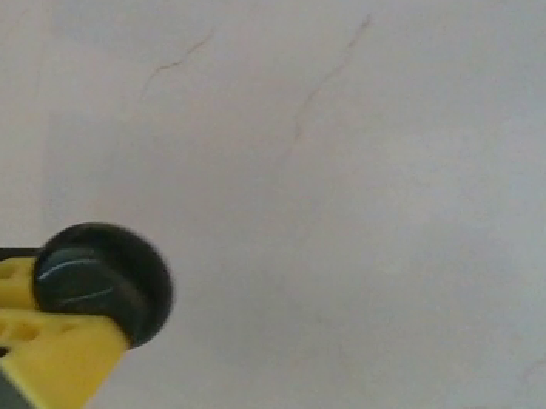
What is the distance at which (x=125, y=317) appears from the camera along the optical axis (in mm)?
193

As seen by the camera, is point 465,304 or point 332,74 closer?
point 465,304

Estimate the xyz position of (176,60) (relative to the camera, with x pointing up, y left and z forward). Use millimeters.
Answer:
(98, 66, 411)

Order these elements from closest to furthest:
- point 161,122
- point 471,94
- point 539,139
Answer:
point 539,139 < point 471,94 < point 161,122

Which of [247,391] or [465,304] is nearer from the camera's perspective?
[465,304]

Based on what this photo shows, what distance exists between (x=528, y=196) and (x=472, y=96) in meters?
0.048

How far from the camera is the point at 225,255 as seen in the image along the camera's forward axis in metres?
0.358

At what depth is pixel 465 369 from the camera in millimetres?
247

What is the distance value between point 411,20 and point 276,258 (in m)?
0.134

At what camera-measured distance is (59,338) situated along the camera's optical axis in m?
0.189

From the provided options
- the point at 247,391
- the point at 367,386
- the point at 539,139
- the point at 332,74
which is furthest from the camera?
the point at 247,391

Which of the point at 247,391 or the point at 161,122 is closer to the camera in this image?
the point at 247,391

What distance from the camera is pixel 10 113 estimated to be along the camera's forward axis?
0.639 meters

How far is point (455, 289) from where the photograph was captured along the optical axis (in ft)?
0.831

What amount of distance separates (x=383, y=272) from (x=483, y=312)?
0.049 m

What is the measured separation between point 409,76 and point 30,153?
0.434 meters

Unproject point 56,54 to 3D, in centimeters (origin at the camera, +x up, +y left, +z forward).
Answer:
(14.2, 20.6, 56.2)

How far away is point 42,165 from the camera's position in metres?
0.563

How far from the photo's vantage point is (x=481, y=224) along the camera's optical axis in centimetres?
24.8

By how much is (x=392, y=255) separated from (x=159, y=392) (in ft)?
0.665

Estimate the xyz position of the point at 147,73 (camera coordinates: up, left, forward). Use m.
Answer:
(0.095, 0.092, 0.437)

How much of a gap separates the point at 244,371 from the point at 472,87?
189 millimetres

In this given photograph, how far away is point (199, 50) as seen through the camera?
393mm
